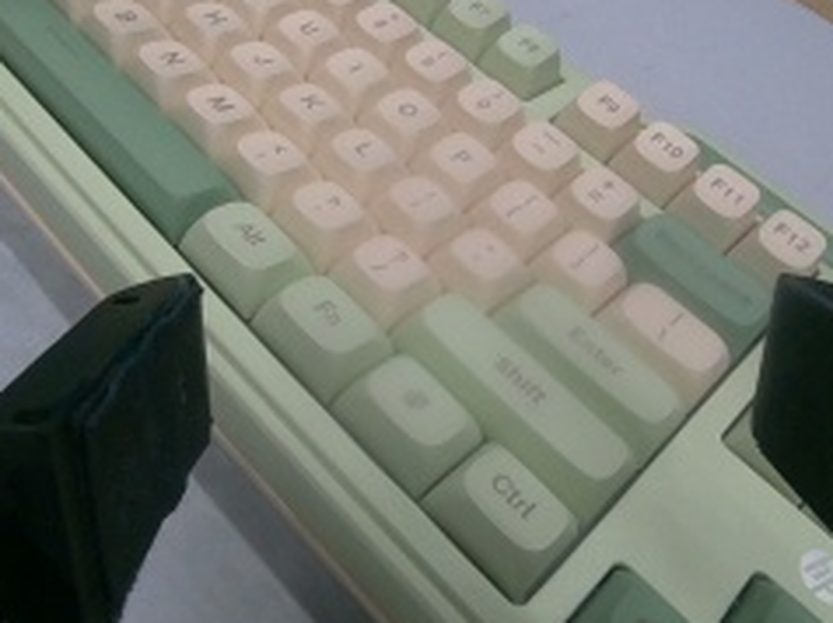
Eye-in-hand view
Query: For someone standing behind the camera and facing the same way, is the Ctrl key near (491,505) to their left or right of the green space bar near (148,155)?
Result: right
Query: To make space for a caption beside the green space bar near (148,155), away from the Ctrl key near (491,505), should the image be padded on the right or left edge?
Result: left
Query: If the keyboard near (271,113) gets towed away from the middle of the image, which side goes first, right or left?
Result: left
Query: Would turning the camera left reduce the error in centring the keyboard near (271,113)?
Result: yes
